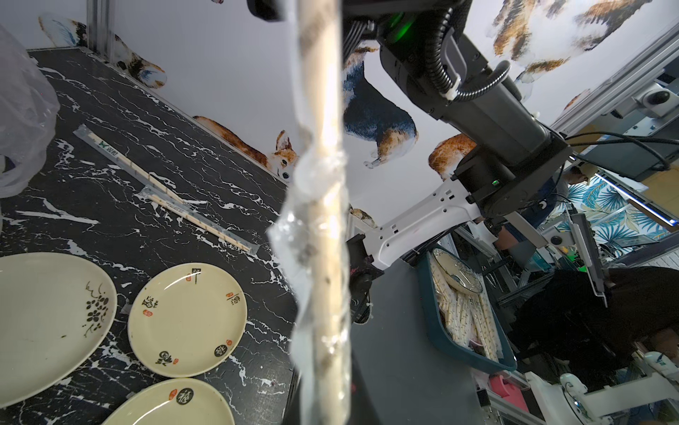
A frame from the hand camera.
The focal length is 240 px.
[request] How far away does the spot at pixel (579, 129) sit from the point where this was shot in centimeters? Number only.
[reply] 52
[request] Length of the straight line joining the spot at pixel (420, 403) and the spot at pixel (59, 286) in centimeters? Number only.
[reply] 63
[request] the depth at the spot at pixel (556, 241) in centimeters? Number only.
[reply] 63
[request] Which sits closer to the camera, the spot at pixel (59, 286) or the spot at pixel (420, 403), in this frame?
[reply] spot at pixel (59, 286)
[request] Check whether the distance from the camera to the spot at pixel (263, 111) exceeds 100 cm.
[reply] Nope
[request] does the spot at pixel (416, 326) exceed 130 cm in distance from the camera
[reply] Nope
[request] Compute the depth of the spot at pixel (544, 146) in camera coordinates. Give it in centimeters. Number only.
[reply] 26
